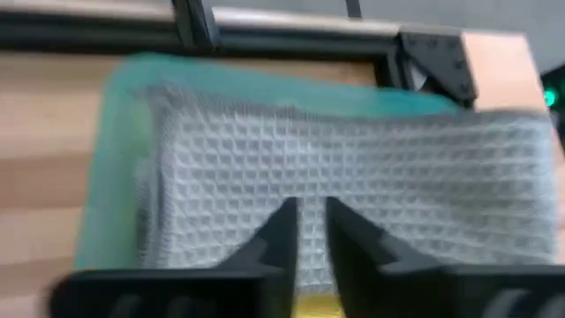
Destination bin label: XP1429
Using depth, how far is the grey-white waffle towel at (x=335, y=168) from the spot at pixel (x=470, y=70) in millimetres?
173 mm
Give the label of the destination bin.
The destination bin label is XP1429.
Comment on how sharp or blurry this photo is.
The photo is quite blurry, with soft edges throughout.
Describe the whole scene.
A greyish cloth with a waffle-like texture lies over a pale green item on a light wooden surface. Black gripper parts fill the bottom edge, with a bit of yellow between them. A dark bar with black brackets runs across the top, and a small green light glows at the right.
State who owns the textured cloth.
I can't tell from the photo who owns the cloth.
